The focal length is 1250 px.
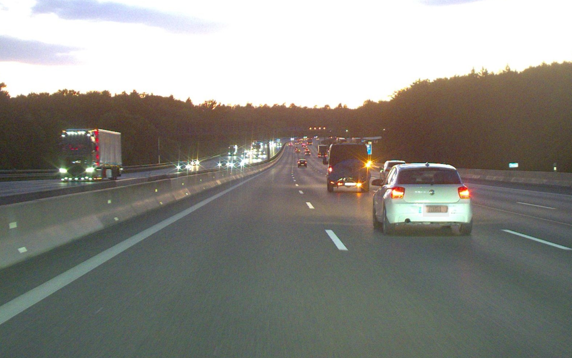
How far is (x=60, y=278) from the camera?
51.4 feet

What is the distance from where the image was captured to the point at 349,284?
15.2 meters

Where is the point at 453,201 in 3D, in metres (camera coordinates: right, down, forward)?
(3.10, 0.42, 23.13)

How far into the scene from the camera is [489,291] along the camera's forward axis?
14444 mm

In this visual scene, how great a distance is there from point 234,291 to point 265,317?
2312 millimetres

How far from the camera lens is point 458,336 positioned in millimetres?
10781

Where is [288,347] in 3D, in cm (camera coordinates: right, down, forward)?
(2, 135, 1010)

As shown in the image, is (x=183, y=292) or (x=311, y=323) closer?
(x=311, y=323)

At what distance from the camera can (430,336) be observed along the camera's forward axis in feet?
35.3

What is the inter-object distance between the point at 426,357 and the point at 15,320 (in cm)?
410

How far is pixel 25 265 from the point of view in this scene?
17.2m

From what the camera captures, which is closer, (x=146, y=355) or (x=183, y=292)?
(x=146, y=355)

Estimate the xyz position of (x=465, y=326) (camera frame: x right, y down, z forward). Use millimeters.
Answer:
(1643, 1338, 11458)

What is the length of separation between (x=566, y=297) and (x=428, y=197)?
943 centimetres

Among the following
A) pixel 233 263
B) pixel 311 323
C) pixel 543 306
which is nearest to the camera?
pixel 311 323

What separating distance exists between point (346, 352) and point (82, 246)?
11652 mm

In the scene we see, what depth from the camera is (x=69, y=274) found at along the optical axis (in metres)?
16.1

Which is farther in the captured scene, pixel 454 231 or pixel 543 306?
pixel 454 231

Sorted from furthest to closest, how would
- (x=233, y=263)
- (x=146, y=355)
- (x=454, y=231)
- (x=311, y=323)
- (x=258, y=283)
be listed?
(x=454, y=231)
(x=233, y=263)
(x=258, y=283)
(x=311, y=323)
(x=146, y=355)

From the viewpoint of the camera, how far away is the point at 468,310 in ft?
41.4

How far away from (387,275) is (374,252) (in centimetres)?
393

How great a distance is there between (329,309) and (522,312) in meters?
1.92

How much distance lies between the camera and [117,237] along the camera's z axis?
2340 cm
